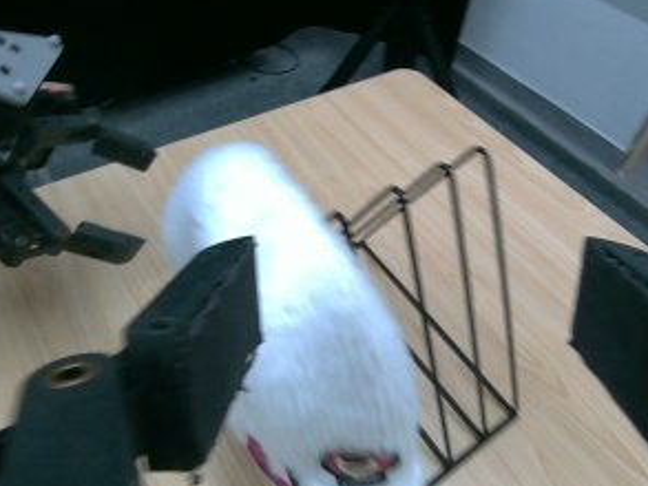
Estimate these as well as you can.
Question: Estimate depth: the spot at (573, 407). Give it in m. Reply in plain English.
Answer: Along the camera's viewing axis, the spot at (573, 407) is 0.33 metres out.

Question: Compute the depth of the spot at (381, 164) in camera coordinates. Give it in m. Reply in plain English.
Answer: From the lens, the spot at (381, 164) is about 0.50 metres away.

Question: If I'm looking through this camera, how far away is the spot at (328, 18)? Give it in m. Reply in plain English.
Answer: Along the camera's viewing axis, the spot at (328, 18) is 1.70 metres out.

